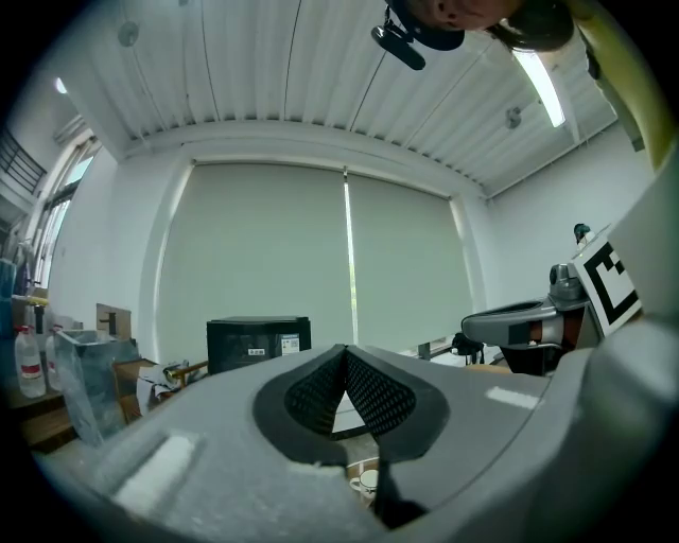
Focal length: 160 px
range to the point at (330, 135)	53.4 inches.
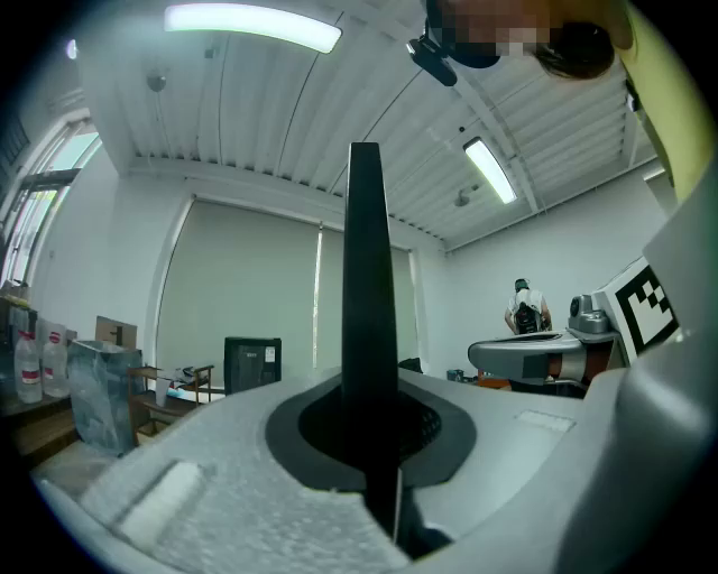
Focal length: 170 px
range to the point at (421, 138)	52.5 inches.
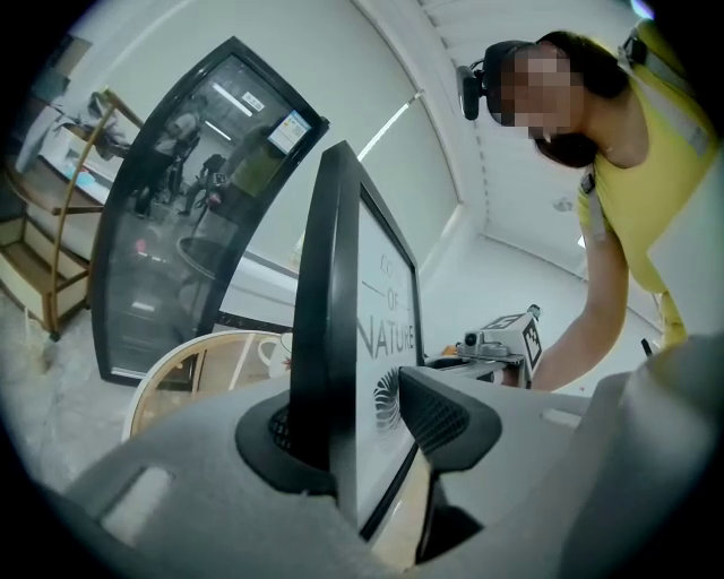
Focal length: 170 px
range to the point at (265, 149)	12.5 inches.
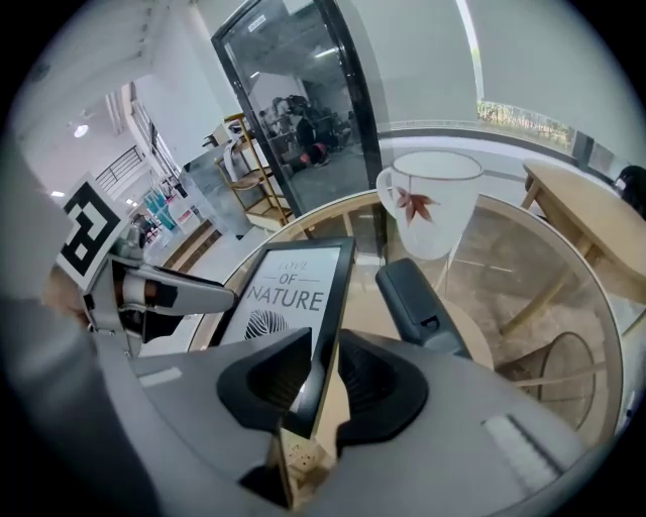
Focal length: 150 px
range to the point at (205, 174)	36.6 inches.
